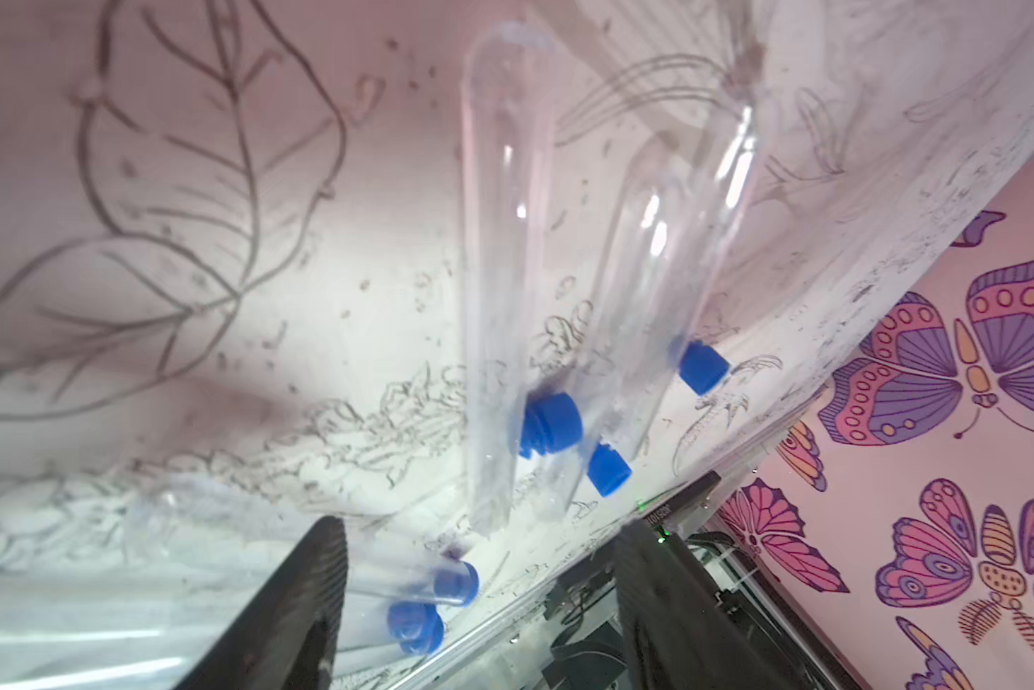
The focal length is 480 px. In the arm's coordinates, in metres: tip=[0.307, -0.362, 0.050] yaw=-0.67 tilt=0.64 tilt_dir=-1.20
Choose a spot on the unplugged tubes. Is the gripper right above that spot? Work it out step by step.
Unplugged tubes: pixel (503, 272)
Going straight down, the gripper lands at: (412, 413)
Offset right in the picture ≈ 0.026 m
Offset up in the picture ≈ 0.032 m
Picture right, in the arm's axes = (cos(yaw), sin(yaw)) = (cos(-0.67), sin(-0.67)) = (0.784, -0.621)
Picture up, in the arm's axes = (-sin(yaw), cos(yaw)) = (0.621, 0.784)
Move = offset right × picture right + offset up × picture up = 0.026 × (0.784, -0.621) + 0.032 × (0.621, 0.784) = (0.040, 0.009) m
Goal = tip + move = (0.307, -0.362) + (0.040, 0.009) = (0.347, -0.353) m
Length of the move = √(0.040² + 0.009²) = 0.041 m
Lined up (within 0.02 m)? 0.041 ≥ 0.02, so no
